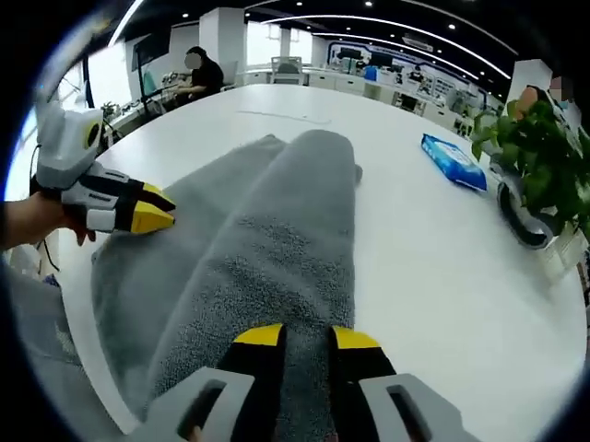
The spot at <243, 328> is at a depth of 10 cm.
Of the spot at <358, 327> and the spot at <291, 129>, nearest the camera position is the spot at <358, 327>.
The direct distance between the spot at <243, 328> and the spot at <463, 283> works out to 21 cm.
